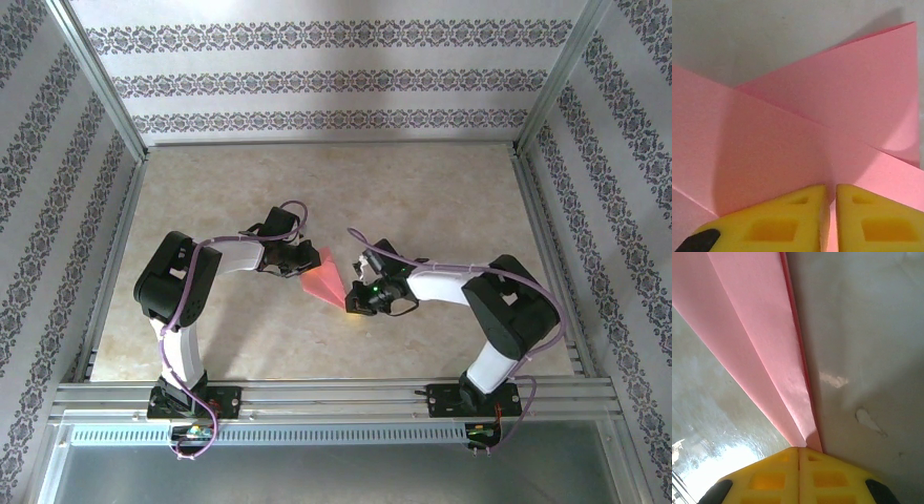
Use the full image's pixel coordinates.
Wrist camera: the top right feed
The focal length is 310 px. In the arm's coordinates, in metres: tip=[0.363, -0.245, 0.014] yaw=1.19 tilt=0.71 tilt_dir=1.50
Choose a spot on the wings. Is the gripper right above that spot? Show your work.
Wings: at (816, 123)
Where the gripper would land: (827, 197)
Gap right in the image: about -0.006 m
Gap up in the image: about 0.026 m
Image right, in the arm's axes = (cos(yaw), sin(yaw)) = (cos(1.19), sin(1.19)) = (0.372, 0.928)
Image up, in the arm's axes = (-sin(yaw), cos(yaw)) = (-0.928, 0.372)
Move = gap right * image right + gap up * image up = -0.006 * (0.372, 0.928) + 0.026 * (-0.928, 0.372) = (-0.026, 0.004) m
Goal = tip + move = (0.363, -0.245) + (-0.026, 0.004) = (0.337, -0.241) m
Distance to move = sqrt((-0.026)^2 + 0.004^2) = 0.026 m
Lined up (within 0.02 m)? 0.026 >= 0.02, so no
